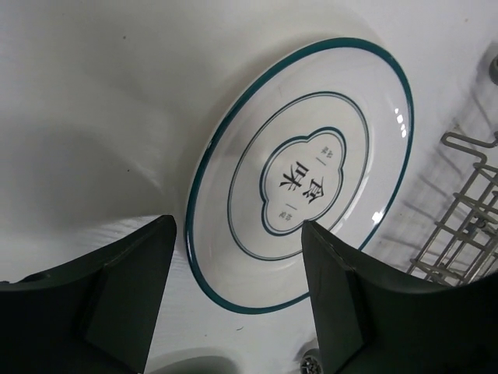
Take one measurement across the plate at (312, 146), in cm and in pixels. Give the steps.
True size ~ 17.5 cm
Edge pixels: (223, 307), (373, 44)
Size in the image = sqrt((373 - 223)**2 + (307 - 44)**2) = 303 px
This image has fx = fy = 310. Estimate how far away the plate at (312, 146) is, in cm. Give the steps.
Depth = focal length * true size / size in the image = 310 * 17.5 / 303 = 17.9 cm
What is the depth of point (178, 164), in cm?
14.5
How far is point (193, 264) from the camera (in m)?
0.163
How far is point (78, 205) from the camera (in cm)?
12.8
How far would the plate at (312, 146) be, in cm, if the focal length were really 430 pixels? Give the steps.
Depth = focal length * true size / size in the image = 430 * 17.5 / 303 = 24.8 cm
